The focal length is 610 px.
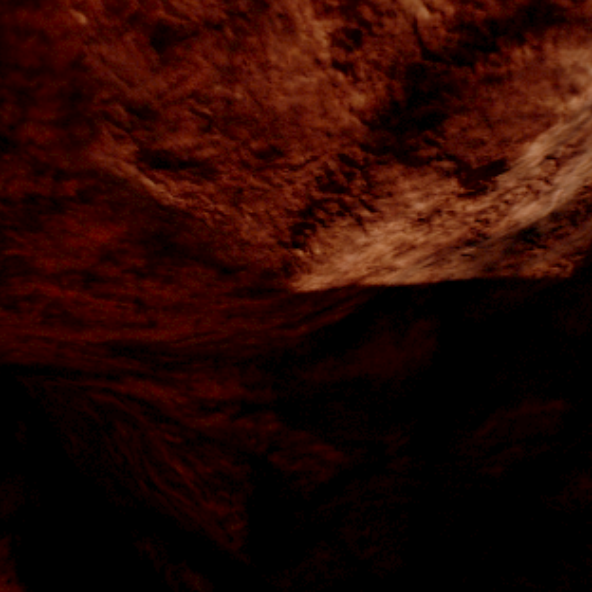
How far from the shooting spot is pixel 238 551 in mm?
5602

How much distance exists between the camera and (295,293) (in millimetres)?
2889

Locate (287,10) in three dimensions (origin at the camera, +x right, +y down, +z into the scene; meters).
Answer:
(-0.03, -0.91, 1.81)

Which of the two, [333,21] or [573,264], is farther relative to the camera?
[573,264]

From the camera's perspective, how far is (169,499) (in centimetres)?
556

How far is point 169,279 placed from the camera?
2.84 meters

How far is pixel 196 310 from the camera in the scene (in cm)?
308

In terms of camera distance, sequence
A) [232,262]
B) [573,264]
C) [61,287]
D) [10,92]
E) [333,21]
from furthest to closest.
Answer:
[573,264] → [61,287] → [232,262] → [10,92] → [333,21]

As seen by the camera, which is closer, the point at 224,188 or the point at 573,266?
the point at 224,188

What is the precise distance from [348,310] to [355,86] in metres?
1.62

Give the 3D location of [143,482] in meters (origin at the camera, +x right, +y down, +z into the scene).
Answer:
(-1.42, 1.66, 5.80)

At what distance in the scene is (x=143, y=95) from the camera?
2010 mm

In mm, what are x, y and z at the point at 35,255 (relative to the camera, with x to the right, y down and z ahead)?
(-1249, -204, 2818)

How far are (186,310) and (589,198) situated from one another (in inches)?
82.3

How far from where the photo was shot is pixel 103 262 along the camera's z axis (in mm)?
2788

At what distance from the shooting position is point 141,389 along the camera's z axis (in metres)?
4.36

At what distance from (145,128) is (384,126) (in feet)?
2.88

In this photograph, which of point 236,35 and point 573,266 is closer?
point 236,35

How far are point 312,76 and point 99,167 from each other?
890 millimetres

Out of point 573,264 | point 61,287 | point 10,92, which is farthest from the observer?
point 573,264

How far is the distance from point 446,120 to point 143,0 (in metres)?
1.16

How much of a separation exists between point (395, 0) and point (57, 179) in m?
1.45

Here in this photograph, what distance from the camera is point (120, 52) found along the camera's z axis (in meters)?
1.90
